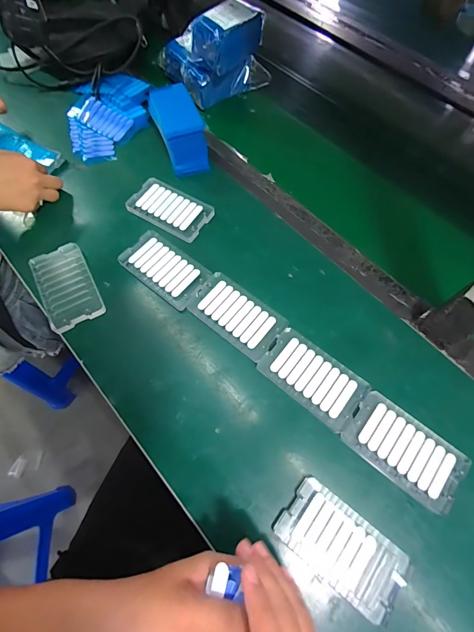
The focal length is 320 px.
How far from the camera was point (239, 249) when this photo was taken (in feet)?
1.519

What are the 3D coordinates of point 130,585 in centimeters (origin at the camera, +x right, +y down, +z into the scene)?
(-8.4, 21.3, 25.2)

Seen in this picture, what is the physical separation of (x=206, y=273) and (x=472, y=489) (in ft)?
1.294

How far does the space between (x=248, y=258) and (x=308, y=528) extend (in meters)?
0.330

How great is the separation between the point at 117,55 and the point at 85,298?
1.594ft

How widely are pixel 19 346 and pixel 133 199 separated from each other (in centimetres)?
53.2

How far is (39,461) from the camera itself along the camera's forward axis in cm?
101.1

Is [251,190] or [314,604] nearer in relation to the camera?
[314,604]

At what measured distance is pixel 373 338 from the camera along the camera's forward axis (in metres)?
0.413

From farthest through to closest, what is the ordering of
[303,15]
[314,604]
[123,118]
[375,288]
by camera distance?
[303,15] → [123,118] → [375,288] → [314,604]

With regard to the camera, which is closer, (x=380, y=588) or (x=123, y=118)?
(x=380, y=588)

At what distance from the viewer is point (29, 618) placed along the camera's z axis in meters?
0.249

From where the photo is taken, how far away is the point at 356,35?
71.9 centimetres

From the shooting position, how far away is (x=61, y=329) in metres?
0.409

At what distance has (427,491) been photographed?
333 mm

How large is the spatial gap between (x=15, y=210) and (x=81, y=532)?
499mm

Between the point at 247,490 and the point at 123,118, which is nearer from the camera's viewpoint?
the point at 247,490

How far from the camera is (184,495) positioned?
13.40 inches

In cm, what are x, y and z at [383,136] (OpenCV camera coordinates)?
(25.1, -30.8, 54.6)

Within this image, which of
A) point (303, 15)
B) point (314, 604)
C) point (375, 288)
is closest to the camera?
point (314, 604)

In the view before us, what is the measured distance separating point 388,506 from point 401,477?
33 millimetres

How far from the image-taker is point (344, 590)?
11.97 inches

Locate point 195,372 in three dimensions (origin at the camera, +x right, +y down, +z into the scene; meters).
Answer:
(-0.051, 0.069, 0.392)
